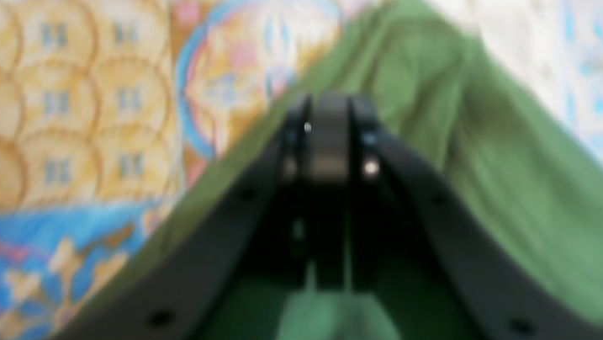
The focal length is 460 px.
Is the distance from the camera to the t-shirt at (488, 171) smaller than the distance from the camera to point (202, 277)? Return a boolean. false
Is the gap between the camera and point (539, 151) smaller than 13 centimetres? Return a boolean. false
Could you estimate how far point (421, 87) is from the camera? 19.3 centimetres
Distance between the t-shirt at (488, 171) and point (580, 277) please 6.5 centimetres
